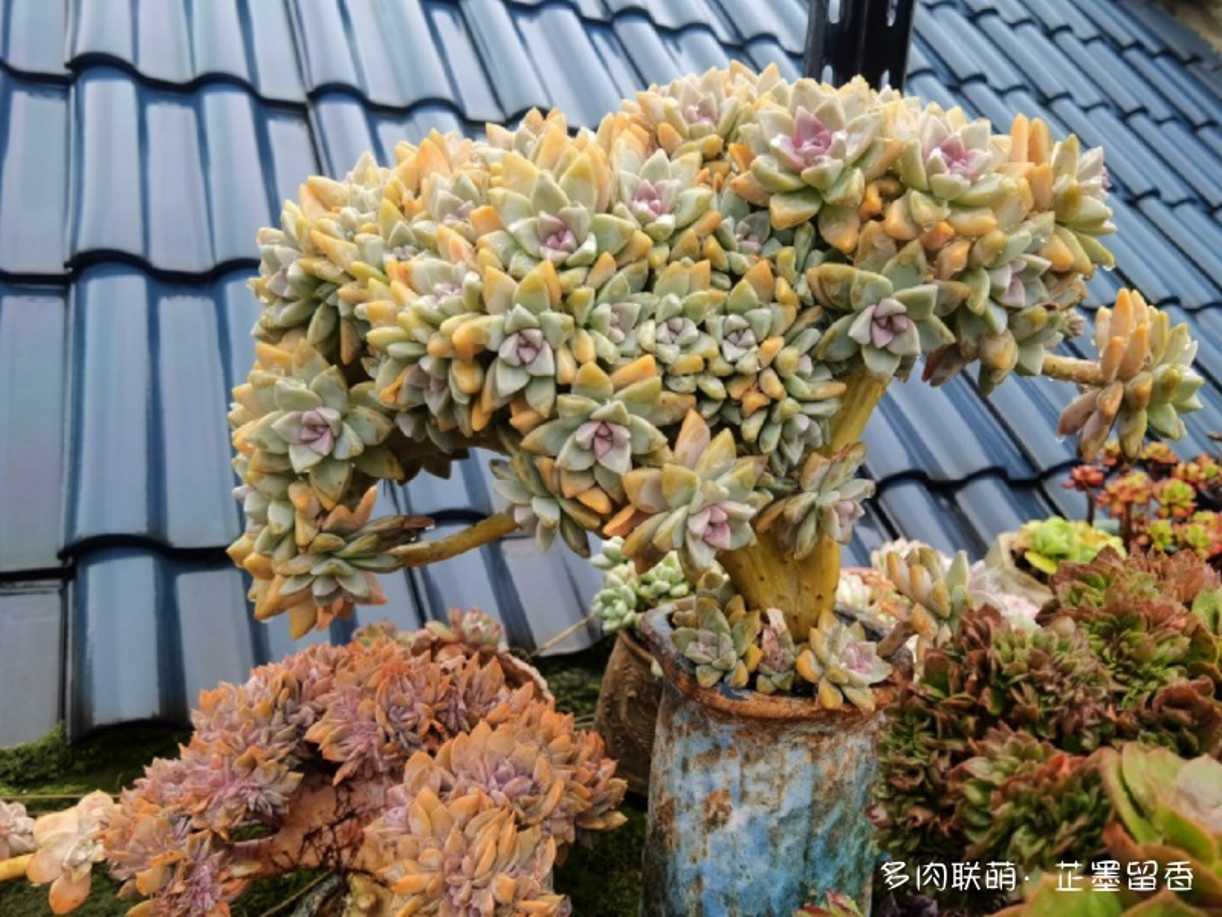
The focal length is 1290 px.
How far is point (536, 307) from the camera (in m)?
0.55
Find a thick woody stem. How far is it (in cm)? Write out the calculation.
Pixel: (816, 567)
Edges: (773, 607), (868, 375)
Size in pixels = √((868 - 773)² + (607 - 375)²) = 251 px
Real size ≈ 12.8 cm
Distance = focal length · real size / size in pixels = 1290 · 12.8 / 251 = 65.8 cm
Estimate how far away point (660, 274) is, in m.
0.57
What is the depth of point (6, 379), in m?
0.93
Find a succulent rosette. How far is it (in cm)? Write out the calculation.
Pixel: (691, 500)
Edges: (625, 552), (753, 457)
Size in pixels = √((753 - 625)² + (552 - 457)²) = 159 px
Real size ≈ 6.8 cm
Distance = focal length · real size / size in pixels = 1290 · 6.8 / 159 = 55.2 cm
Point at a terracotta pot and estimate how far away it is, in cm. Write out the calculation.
Pixel: (630, 709)
Edges: (627, 628), (634, 792)
Size in pixels = √((634 - 627)² + (792 - 628)²) = 164 px
Real size ≈ 10.8 cm
Distance = focal length · real size / size in pixels = 1290 · 10.8 / 164 = 85.0 cm
